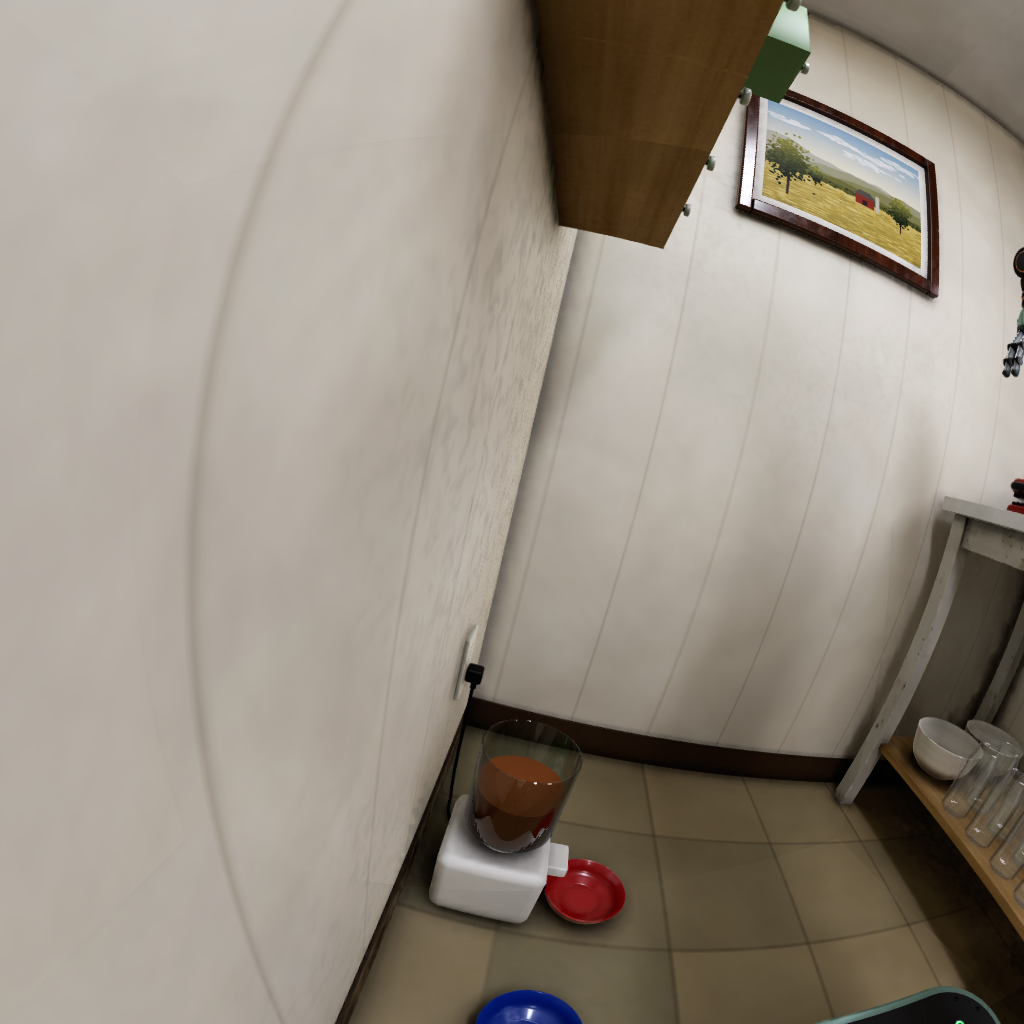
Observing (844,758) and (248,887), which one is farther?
(844,758)

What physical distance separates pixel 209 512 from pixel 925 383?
139.1 centimetres

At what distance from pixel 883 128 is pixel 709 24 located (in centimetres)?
132.1

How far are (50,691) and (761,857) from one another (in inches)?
48.00

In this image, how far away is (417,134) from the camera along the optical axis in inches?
5.74

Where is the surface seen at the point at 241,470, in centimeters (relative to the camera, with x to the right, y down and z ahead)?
(-7.3, -1.1, 11.6)

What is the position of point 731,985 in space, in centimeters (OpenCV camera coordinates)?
(36.6, 79.0, 46.4)

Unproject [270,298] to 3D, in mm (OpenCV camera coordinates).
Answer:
(-63, -56, 106)

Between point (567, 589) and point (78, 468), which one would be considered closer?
point (78, 468)

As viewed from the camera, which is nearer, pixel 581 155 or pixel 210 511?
pixel 210 511

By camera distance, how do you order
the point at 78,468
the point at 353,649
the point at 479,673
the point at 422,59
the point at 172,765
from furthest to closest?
the point at 479,673 > the point at 353,649 > the point at 422,59 > the point at 172,765 > the point at 78,468

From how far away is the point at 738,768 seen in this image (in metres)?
1.085

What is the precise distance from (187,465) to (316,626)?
0.110 meters

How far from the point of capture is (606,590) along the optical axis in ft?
3.460

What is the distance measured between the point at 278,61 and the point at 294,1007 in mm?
492

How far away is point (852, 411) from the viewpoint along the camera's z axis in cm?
91.5

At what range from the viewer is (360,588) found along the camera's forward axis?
0.758 feet

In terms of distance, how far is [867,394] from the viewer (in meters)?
0.902

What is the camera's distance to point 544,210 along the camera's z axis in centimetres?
46.8

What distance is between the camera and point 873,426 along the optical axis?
0.912 meters

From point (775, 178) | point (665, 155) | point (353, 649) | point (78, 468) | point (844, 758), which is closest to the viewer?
point (78, 468)

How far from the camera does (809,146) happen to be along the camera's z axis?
0.794 meters

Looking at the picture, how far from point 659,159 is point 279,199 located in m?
0.424
